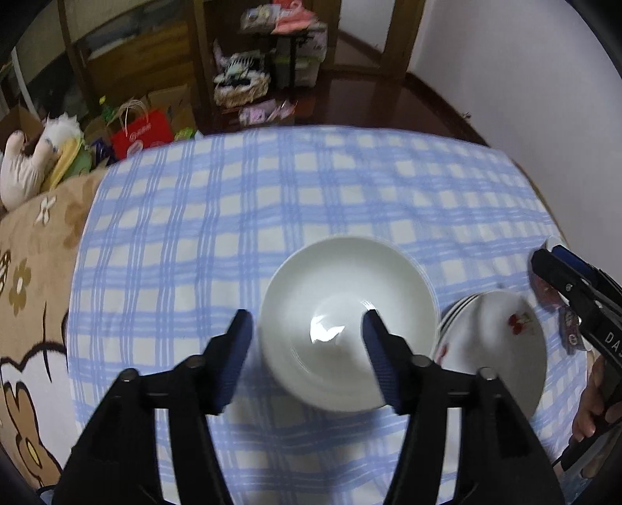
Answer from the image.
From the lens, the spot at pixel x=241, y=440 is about 16.0 cm away.
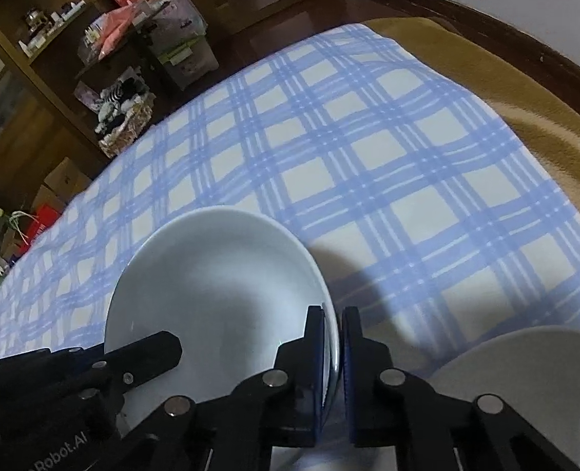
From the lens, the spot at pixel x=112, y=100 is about 108.1 cm away.
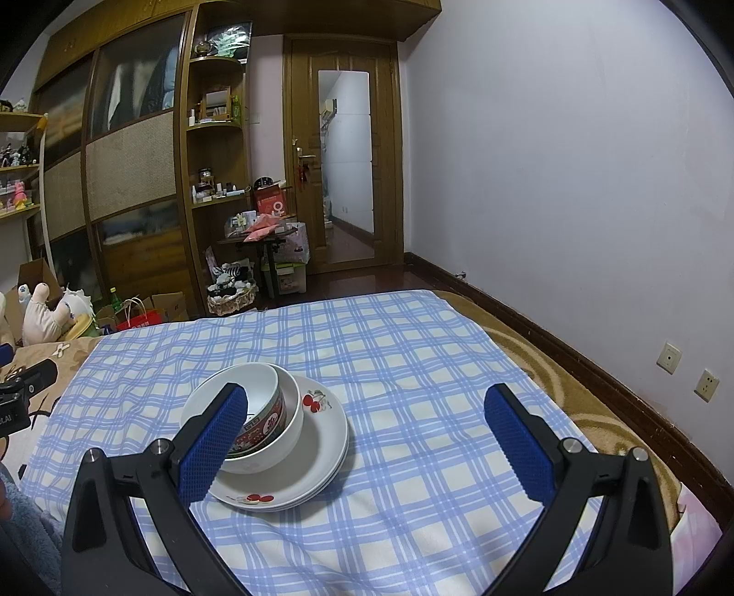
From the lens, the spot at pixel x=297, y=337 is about 51.1 cm away.
